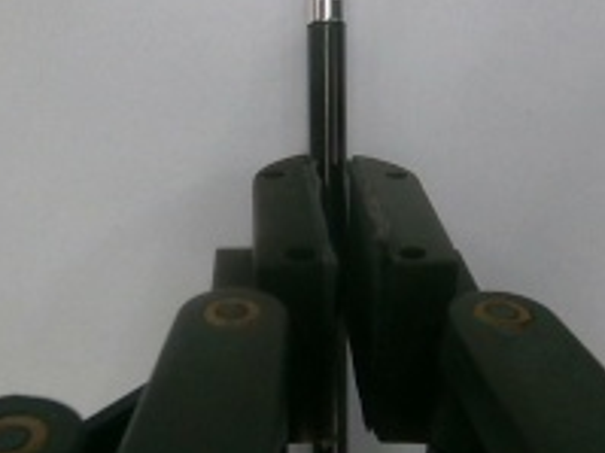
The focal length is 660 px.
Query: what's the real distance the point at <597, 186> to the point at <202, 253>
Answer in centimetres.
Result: Estimated: 6.6 centimetres.
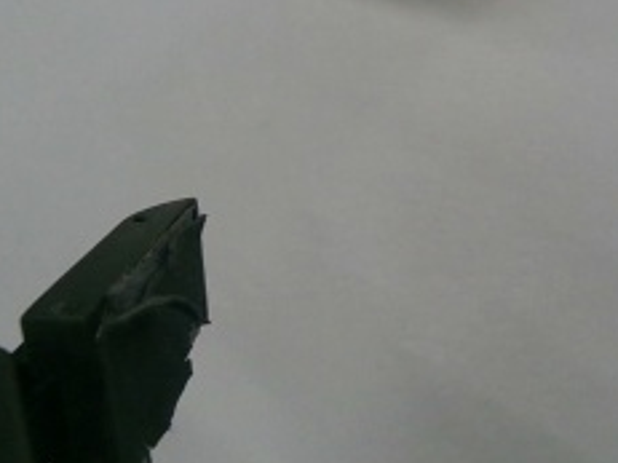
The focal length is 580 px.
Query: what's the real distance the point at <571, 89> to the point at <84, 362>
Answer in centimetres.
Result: Estimated: 19.0 centimetres.
